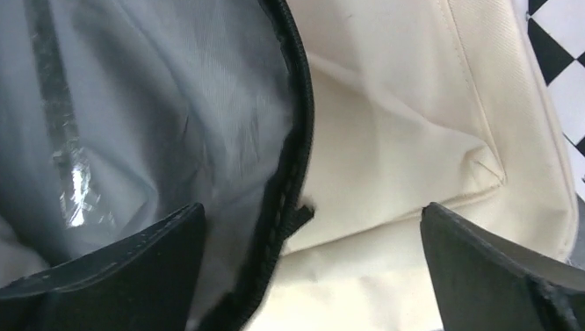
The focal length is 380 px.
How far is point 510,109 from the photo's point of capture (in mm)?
175

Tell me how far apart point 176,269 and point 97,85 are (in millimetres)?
118

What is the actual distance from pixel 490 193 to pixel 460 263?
98mm

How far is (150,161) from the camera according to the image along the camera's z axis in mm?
186

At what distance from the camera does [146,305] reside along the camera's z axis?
0.324 ft

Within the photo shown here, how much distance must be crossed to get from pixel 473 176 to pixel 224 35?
13.6cm

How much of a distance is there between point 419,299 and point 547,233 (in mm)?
77

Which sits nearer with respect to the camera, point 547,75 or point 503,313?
point 503,313

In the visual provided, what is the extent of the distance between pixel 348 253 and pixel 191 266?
0.344 feet

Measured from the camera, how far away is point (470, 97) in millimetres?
186

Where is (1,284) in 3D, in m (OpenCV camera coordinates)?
(-0.167, 0.068, 0.227)

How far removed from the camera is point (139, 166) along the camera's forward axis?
0.187m

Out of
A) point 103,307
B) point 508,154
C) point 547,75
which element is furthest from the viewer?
point 547,75

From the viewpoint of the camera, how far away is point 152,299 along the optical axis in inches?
4.00

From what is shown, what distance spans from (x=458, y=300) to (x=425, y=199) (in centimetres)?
9.0

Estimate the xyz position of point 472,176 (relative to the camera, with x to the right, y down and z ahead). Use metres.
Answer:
(0.090, 0.005, 0.185)

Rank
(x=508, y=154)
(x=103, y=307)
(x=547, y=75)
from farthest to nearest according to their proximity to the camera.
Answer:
(x=547, y=75)
(x=508, y=154)
(x=103, y=307)

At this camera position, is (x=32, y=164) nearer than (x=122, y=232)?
No

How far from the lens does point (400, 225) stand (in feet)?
0.653

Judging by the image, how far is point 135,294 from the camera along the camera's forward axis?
0.093 meters

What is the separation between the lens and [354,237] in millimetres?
207

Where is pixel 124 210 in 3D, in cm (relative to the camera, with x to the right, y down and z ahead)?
(-8.4, 2.3, 19.7)

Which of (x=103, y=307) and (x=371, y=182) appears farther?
(x=371, y=182)
